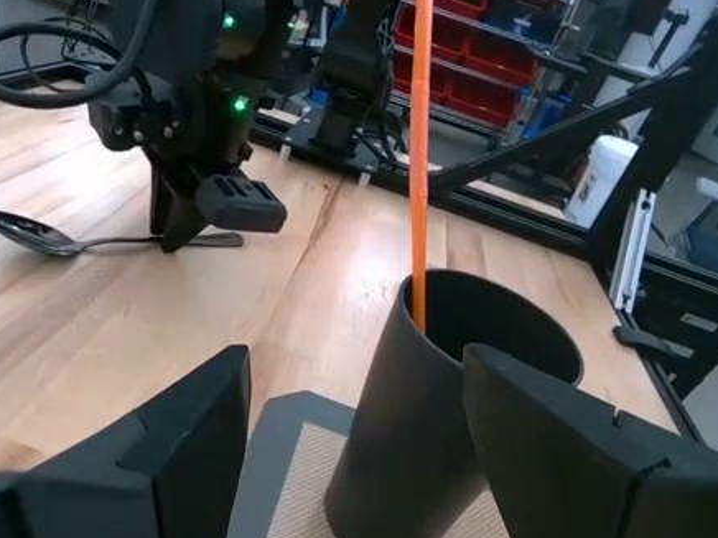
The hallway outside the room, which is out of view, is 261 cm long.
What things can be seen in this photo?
A robot arm, a metal utensil, a dark cylindrical container with a thin stick in it, gripper fingers, a bucket and some storage bins are in view on or around a table.

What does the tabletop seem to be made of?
It seems to be made of wood.

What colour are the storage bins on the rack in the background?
Red

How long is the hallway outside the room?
The hallway is 261 cm long.

Please tell me the depth of the point at (303, 305) as seen from the camera. No need to be exact.
Its depth is about 43 cm.

What's the range from the camera to the point at (41, 236)? No need to be exact.
The point at (41, 236) sits about 38 cm away.

How far away from the viewer does the point at (440, 410) sit? No need to be exact.
20 cm from the camera.

the point at (364, 201) vs the point at (178, 140), which is further away
The point at (364, 201).

